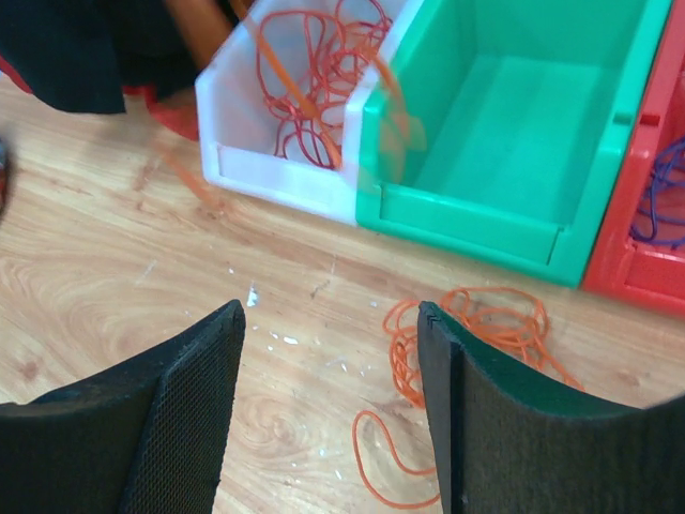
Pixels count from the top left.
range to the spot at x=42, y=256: 37.8 cm
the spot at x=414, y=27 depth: 25.0 cm
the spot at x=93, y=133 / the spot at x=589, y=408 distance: 48.1 cm
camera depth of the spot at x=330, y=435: 24.4 cm
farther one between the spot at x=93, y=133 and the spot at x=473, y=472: the spot at x=93, y=133
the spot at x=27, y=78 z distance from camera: 23.7 cm
